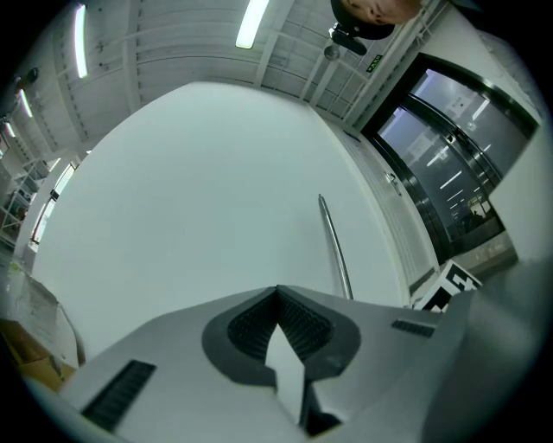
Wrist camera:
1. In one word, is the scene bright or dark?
Bright
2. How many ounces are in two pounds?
There are 32 ounces in two pounds.
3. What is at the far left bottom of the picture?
It looks like an open brown cardboard box.
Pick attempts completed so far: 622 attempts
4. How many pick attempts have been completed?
622 attempts have been completed.
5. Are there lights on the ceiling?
Yes, there are lit strip lights on the ceiling.
6. In this picture, how far from the camera is the point at 393,180 in inches?
46.3
